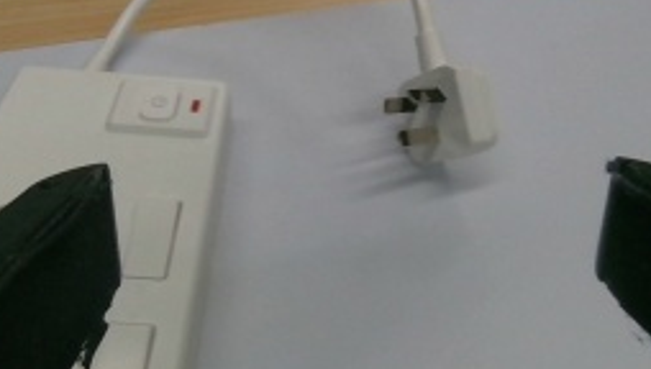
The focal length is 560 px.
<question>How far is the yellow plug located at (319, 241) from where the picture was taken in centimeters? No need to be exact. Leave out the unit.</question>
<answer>no yellow plug visible</answer>
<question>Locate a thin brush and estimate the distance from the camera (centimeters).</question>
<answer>not in view</answer>
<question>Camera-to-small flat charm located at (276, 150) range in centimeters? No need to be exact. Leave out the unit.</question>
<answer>not visible</answer>
